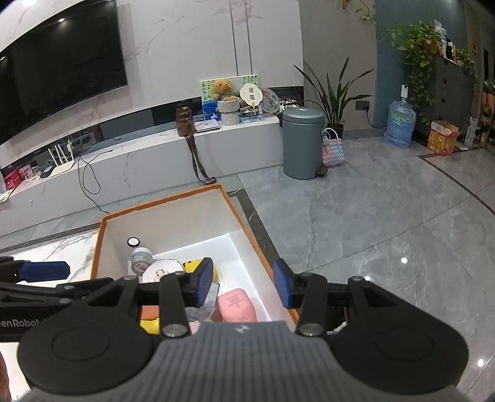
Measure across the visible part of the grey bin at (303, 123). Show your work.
Actual span ≈ 23.5 cm
Edge pixels: (282, 143), (322, 143)
Span in pixels = 322 − 282 = 40 px
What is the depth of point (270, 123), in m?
1.374
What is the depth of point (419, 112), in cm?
164.7
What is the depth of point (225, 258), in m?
0.402
